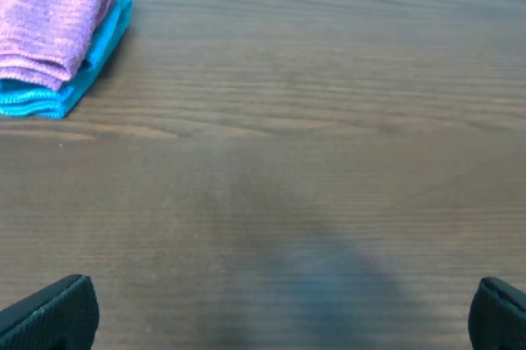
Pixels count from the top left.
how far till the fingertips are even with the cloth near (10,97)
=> 8.9 inches
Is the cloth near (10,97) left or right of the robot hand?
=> left
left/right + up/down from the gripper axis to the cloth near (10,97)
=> left by 8.1 inches; down by 1.0 inches
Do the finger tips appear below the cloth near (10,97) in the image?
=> yes
